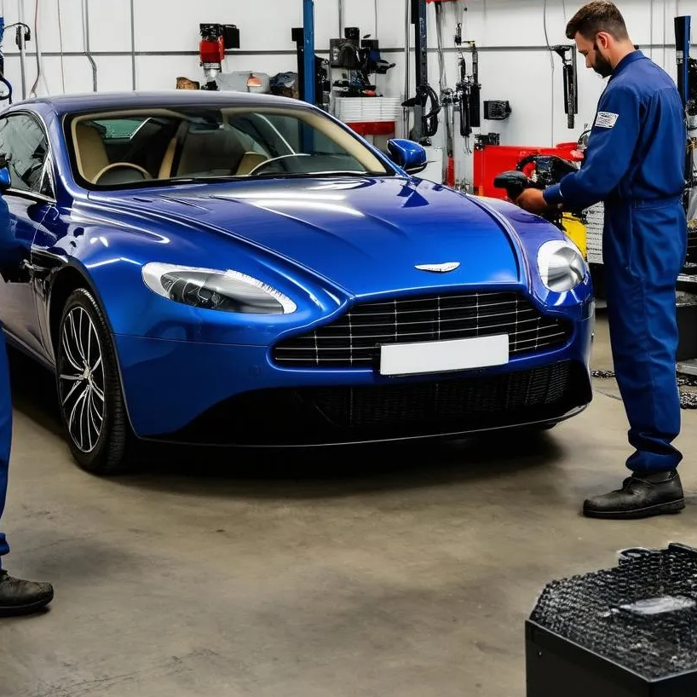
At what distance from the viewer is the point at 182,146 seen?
5.47 metres

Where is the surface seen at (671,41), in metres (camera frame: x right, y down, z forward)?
(2.67, -2.54, 10.99)

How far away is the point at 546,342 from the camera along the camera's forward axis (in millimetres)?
4580

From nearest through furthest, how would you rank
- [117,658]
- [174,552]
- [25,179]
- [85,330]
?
[117,658], [174,552], [85,330], [25,179]

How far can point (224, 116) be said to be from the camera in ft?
18.4

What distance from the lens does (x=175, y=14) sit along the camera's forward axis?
1398cm

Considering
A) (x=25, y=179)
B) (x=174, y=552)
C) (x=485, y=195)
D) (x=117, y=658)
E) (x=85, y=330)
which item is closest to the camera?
(x=117, y=658)

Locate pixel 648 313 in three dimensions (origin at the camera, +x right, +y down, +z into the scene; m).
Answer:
(0.95, -0.11, 4.21)

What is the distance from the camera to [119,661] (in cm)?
315

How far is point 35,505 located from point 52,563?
0.58 meters

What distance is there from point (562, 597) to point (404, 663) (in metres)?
0.90

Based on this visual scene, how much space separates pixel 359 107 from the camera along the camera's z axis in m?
14.1

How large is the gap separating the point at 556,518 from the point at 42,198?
7.97 feet

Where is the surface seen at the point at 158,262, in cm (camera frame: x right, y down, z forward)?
(-63, -29, 441)

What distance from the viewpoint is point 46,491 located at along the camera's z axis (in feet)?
15.0

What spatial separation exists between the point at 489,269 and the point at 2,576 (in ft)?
6.22

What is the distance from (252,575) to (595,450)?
5.78 ft

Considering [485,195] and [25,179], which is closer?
[25,179]

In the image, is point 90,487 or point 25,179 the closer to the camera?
point 90,487

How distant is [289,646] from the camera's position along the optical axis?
3231mm

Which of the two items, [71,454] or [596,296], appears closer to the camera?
[71,454]

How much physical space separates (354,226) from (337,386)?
65cm

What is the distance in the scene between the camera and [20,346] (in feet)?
18.3
